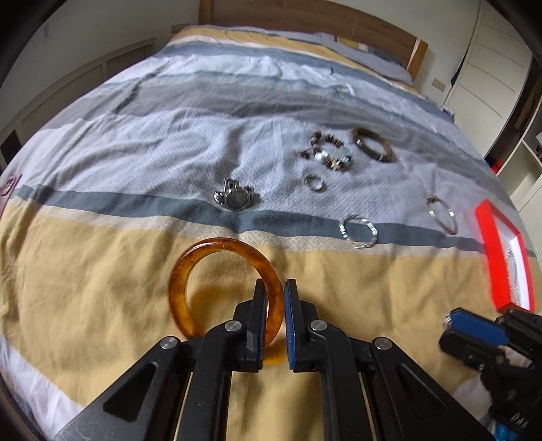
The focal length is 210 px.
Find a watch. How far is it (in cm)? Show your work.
Position in the image: (236, 198)
Opposite edges: (223, 190), (252, 203)
Size in the image = sqrt((252 - 223)^2 + (203 - 190)^2) = 32 px
Actual size ≈ 3.0 cm
Distance from the camera = focal length * actual size / size in the image = 210 * 3.0 / 32 = 19.7 cm
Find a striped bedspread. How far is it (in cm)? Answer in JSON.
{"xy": [123, 173], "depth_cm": 17.6}
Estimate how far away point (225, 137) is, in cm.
23.1
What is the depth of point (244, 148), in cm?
22.7
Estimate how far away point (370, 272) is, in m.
0.16
